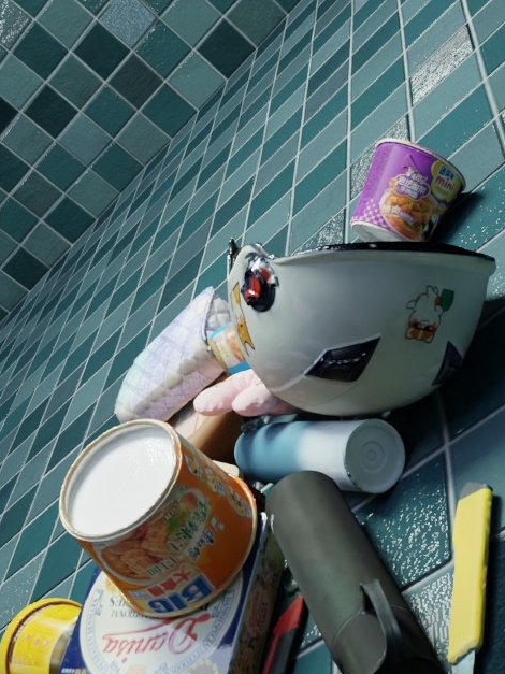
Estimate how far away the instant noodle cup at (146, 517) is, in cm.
85.0
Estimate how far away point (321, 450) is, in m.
0.893
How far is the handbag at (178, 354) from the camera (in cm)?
127.7
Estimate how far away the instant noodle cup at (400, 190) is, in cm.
108.5
